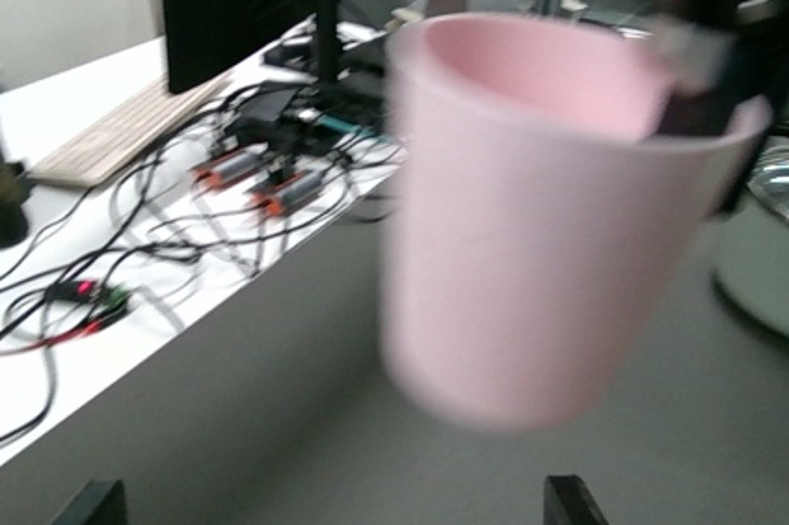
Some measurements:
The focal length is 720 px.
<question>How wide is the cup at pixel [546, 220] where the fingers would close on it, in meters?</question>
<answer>0.103m</answer>
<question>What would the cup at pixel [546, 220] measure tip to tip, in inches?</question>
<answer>5.9in</answer>
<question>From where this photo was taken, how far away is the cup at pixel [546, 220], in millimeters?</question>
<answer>219mm</answer>
